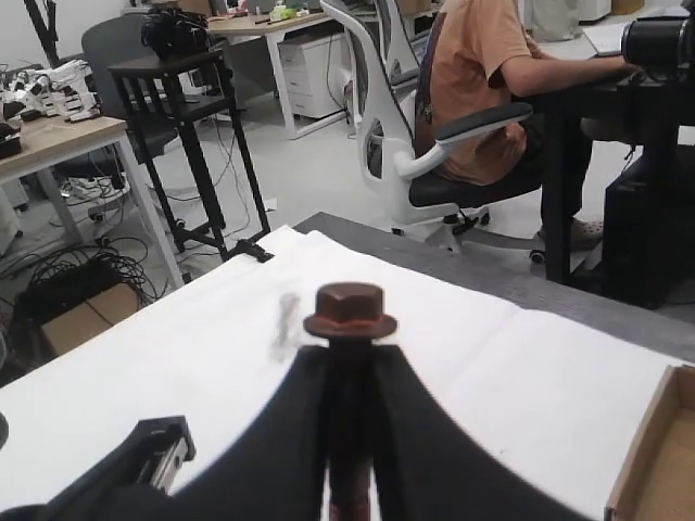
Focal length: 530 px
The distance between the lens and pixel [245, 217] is 2593 mm.
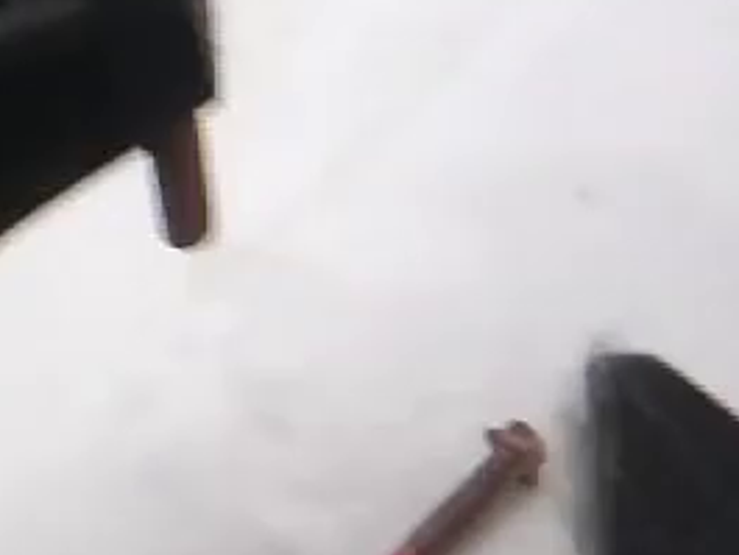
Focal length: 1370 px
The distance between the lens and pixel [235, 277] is 477 mm.
